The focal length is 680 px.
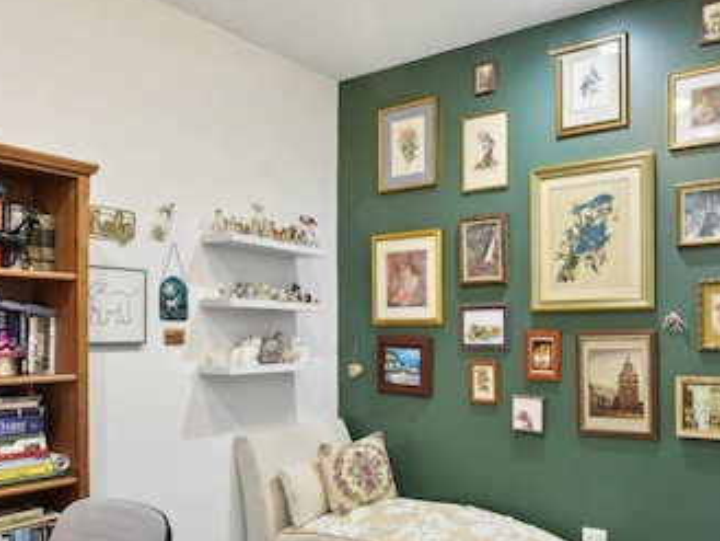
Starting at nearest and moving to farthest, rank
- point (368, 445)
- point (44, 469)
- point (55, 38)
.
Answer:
point (44, 469), point (55, 38), point (368, 445)

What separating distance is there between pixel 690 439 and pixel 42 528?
2528 millimetres

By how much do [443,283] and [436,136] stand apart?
2.63 ft

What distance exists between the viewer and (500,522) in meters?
3.05

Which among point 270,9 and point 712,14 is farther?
point 270,9

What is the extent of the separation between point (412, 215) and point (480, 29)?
1.03 meters

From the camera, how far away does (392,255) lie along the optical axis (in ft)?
12.7

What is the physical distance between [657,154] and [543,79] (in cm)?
71

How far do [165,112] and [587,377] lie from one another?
2317 mm

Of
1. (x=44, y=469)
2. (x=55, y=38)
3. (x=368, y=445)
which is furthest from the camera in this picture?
(x=368, y=445)

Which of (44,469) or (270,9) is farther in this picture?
(270,9)

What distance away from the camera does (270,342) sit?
11.8 ft

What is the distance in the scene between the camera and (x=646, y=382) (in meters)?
2.85

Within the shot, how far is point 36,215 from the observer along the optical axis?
2.70m

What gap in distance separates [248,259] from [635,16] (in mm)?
2236

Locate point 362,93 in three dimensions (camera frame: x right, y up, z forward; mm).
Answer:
(37, 1035, 4123)

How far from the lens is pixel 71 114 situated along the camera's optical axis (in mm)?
3044

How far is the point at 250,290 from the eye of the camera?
11.7 ft

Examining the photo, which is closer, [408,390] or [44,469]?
[44,469]

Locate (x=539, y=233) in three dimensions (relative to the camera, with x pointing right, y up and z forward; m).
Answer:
(0.89, 0.18, 3.25)

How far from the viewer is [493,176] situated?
3470 millimetres

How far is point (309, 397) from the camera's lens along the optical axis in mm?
3942

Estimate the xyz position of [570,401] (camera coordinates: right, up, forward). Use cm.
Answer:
(101, -63, 311)
